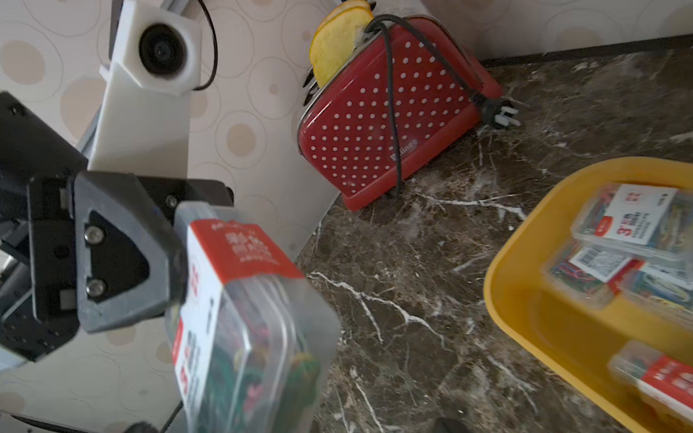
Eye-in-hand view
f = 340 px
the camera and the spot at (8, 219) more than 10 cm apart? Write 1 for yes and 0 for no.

1

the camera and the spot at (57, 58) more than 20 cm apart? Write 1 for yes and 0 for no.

1

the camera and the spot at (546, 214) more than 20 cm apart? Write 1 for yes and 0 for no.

1

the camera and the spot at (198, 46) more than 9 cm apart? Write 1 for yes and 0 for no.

1

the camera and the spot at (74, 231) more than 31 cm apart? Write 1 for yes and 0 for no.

0

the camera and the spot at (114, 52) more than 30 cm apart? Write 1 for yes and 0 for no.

0

